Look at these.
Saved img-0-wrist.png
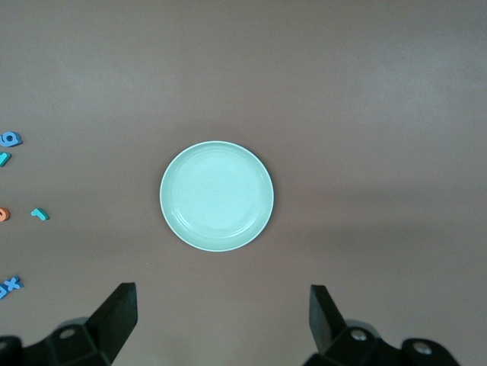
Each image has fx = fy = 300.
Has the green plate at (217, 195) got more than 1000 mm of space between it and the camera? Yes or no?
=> no
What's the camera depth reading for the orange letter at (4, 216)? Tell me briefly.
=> 539 mm or so.
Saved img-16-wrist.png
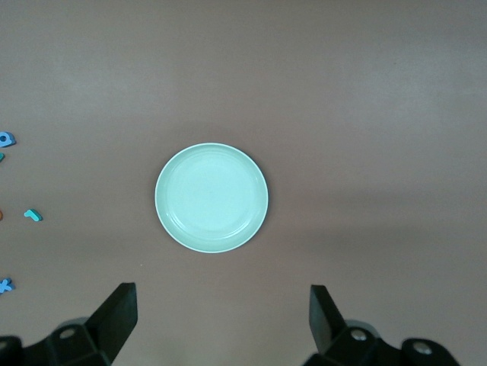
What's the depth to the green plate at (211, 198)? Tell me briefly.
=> Looks like 537 mm.
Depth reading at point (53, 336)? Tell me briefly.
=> 103 mm from the camera.
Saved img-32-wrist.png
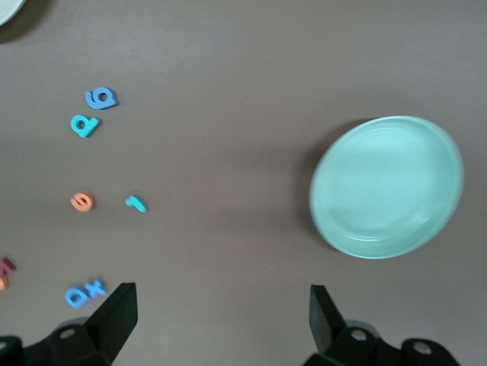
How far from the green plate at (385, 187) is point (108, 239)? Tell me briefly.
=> approx 399 mm
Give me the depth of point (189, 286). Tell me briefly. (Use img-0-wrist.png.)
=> Around 574 mm.
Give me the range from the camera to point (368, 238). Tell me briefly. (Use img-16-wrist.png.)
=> Its depth is about 561 mm.
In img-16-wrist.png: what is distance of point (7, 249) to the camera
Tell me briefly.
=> The depth is 554 mm.
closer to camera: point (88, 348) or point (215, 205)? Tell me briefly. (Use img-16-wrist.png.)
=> Point (88, 348), by the look of it.
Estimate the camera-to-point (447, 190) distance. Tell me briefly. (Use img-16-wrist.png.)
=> I'd estimate 547 mm.
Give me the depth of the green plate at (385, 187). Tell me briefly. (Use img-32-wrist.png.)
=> About 403 mm.
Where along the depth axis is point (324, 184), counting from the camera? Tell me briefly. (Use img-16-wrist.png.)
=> Its depth is about 541 mm.
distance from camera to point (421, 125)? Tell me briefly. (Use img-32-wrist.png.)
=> It's roughly 364 mm from the lens.
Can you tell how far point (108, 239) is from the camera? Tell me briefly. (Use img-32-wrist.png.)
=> 423 mm from the camera.
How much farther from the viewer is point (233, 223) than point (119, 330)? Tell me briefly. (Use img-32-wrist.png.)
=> About 292 mm further away.
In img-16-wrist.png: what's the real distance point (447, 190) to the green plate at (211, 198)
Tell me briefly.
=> That's roughly 442 mm.
